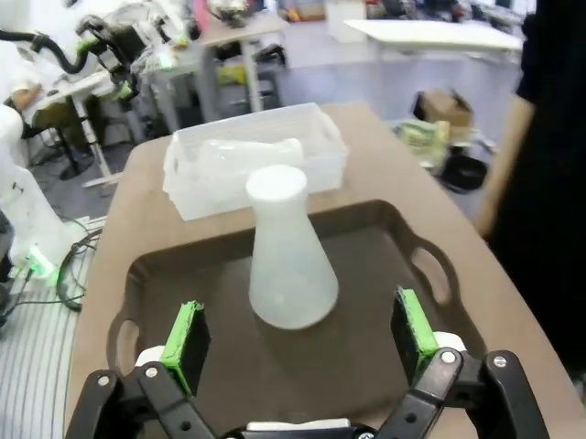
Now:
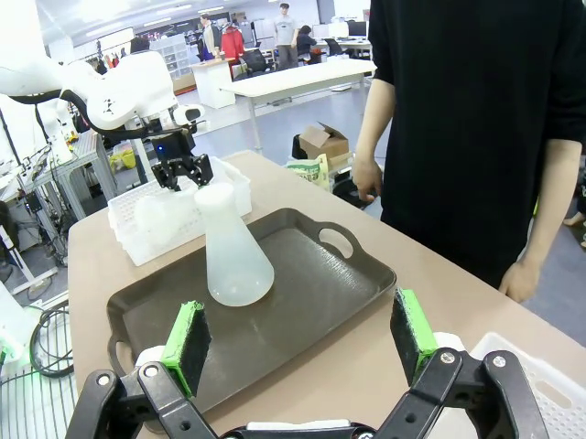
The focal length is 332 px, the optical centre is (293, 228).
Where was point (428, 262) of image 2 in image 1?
[531, 344]
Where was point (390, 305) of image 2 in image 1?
hidden
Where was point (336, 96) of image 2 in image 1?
[470, 62]
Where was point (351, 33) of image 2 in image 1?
[497, 3]
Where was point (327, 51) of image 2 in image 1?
[468, 15]
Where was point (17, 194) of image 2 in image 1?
[110, 91]
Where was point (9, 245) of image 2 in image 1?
[91, 140]
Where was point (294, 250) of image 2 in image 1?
[376, 264]
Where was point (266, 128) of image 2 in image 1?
[391, 75]
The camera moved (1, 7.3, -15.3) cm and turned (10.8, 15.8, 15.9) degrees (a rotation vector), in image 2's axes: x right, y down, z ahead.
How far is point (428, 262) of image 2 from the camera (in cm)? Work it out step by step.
Same point in image 1: (531, 344)
Lens distortion: too large to triangulate
Depth ≈ 50.3 cm
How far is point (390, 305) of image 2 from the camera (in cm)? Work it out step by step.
Same point in image 1: hidden, so can't triangulate
Depth ≈ 45.0 cm
